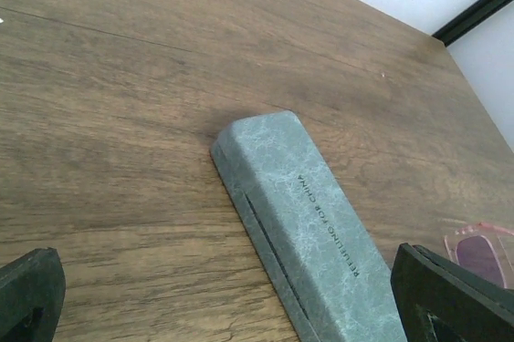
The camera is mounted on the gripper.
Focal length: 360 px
### Shift the hand to face the grey case seen at (328, 271): how much over and up or down?
a. 6 cm right / 8 cm down
b. 6 cm left / 8 cm down
c. 6 cm left / 8 cm up
d. 6 cm right / 8 cm up
a. 6 cm right / 8 cm down

### what depth is the grey case seen at (328, 271) at
a. 29 cm
b. 44 cm
c. 19 cm
d. 13 cm
c. 19 cm

